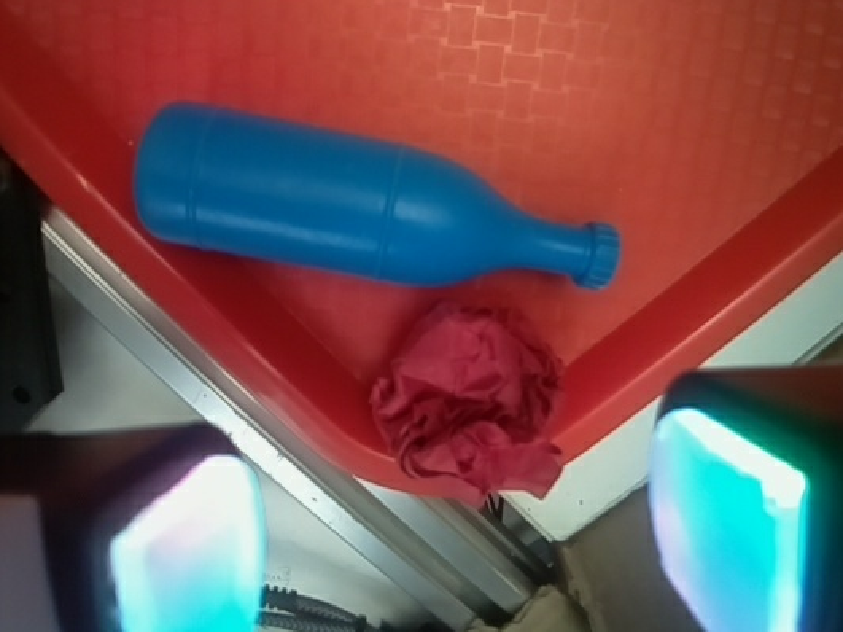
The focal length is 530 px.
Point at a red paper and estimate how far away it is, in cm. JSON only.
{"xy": [470, 394], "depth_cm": 11.6}
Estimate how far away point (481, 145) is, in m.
0.140
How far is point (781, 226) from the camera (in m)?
0.146
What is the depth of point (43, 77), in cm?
11.9
